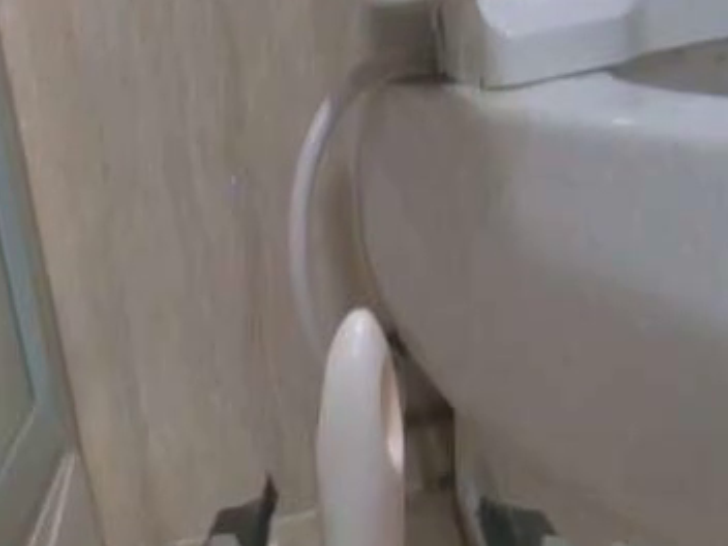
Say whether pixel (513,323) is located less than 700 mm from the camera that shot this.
Yes.
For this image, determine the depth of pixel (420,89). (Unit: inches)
Roughly 17.3 in.
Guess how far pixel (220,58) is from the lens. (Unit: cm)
66.1 cm from the camera.
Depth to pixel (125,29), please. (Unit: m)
It's roughly 0.637 m from the lens.
